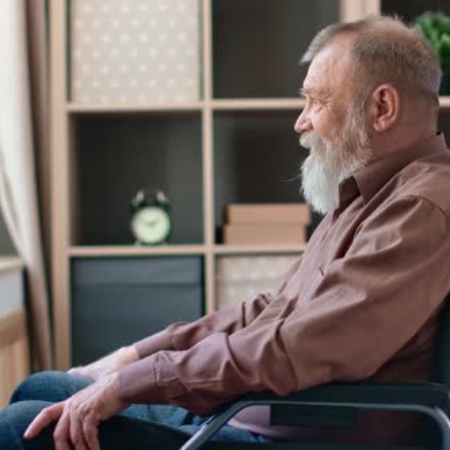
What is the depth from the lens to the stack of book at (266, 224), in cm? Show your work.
Edges: (224, 224), (308, 223)
Real span parallel to the image plane ≈ 26.9 cm
Span in the image = √((308 - 224)² + (224 - 223)²) = 84 px
Focal length ≈ 940 px
Distance = focal length · real span / span in the image = 940 · 26.9 / 84 = 301.0 cm
